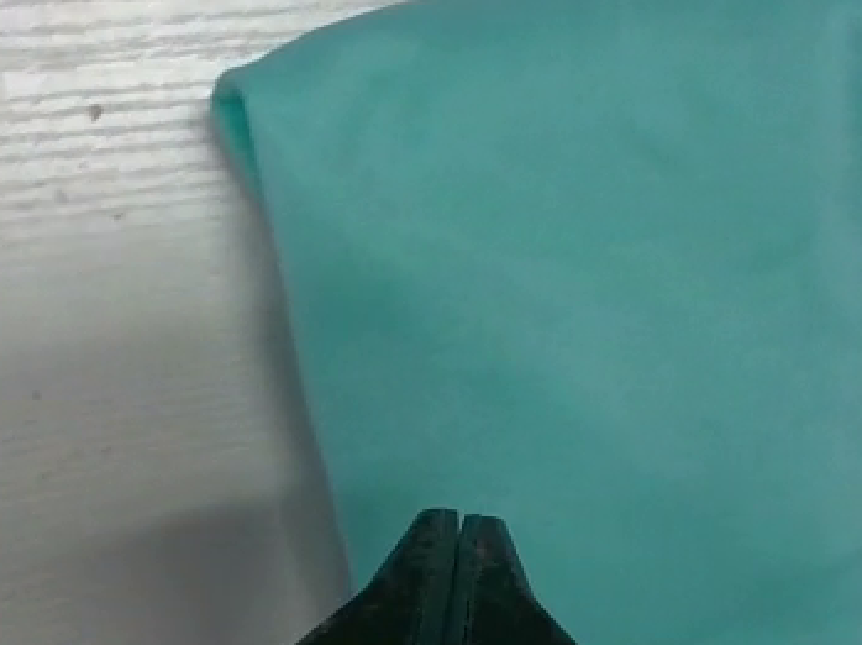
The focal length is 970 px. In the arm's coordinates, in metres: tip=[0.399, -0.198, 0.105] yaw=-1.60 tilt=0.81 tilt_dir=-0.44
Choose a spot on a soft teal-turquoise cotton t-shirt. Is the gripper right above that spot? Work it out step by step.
Soft teal-turquoise cotton t-shirt: at (727, 273)
Going straight down, the gripper lands at: (366, 470)
Offset right in the picture ≈ 0.088 m
Offset up in the picture ≈ 0.042 m
Picture right, in the arm's axes = (cos(yaw), sin(yaw)) = (cos(-1.60), sin(-1.60)) = (-0.029, -1.000)
Picture up, in the arm's axes = (-sin(yaw), cos(yaw)) = (1.000, -0.029)
Move = offset right × picture right + offset up × picture up = 0.088 × (-0.029, -1.000) + 0.042 × (1.000, -0.029) = (0.039, -0.089) m
Target = tip + move = (0.399, -0.198) + (0.039, -0.089) = (0.438, -0.287) m
Length of the move = √(0.039² + (-0.089)²) = 0.097 m
Lined up (within 0.02 m)? 0.097 ≥ 0.02, so no
